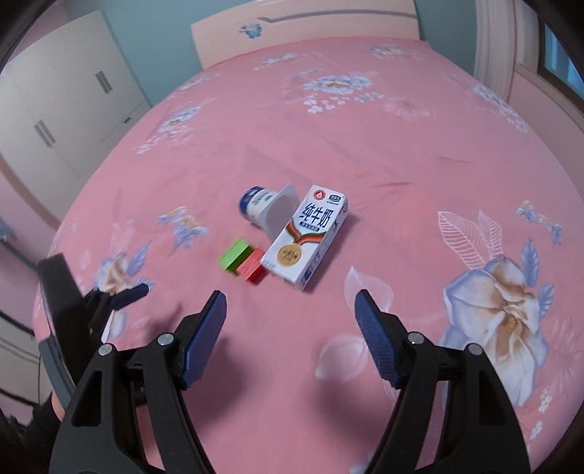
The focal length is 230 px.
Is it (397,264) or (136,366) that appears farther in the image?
(397,264)

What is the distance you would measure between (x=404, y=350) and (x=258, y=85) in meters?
0.886

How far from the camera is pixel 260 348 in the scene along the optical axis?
0.711 feet

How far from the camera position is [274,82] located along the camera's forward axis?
67.0 cm

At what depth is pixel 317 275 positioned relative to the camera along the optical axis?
248 mm

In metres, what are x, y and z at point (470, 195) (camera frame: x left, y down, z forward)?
(-0.267, -0.064, 0.246)

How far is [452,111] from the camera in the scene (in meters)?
0.376

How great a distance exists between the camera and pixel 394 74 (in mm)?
555

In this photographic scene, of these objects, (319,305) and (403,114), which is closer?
(319,305)

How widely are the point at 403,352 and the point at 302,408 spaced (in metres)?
0.161

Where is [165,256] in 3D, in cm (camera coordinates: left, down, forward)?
(19.5, 2.7, 31.4)

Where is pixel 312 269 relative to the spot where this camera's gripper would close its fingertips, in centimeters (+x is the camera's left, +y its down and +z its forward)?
(-2.4, -0.3, 11.4)

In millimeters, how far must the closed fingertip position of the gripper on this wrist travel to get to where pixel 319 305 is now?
110

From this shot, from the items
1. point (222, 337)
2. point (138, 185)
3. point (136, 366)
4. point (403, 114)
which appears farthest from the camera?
point (138, 185)

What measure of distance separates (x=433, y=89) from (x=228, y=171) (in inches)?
25.14

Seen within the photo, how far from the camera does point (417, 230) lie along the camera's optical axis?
24.3 centimetres

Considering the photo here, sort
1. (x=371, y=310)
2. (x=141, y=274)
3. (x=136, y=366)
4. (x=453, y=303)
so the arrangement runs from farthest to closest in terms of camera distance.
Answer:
(x=141, y=274)
(x=453, y=303)
(x=371, y=310)
(x=136, y=366)

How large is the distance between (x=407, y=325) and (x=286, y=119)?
1.546ft

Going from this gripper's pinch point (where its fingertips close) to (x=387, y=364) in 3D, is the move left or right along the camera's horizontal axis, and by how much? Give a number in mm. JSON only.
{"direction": "right", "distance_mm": 37}

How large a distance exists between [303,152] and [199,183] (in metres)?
0.205

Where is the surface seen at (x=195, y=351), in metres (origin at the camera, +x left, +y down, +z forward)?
(0.037, 0.044, 0.074)

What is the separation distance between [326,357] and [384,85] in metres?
0.694

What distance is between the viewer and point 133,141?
0.740 metres

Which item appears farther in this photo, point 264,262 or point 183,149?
point 183,149

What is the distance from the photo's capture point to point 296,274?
0.224m

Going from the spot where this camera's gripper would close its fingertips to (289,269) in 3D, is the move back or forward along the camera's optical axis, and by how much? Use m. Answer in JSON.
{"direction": "forward", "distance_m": 0.099}

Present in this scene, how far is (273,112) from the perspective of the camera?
19.77 inches
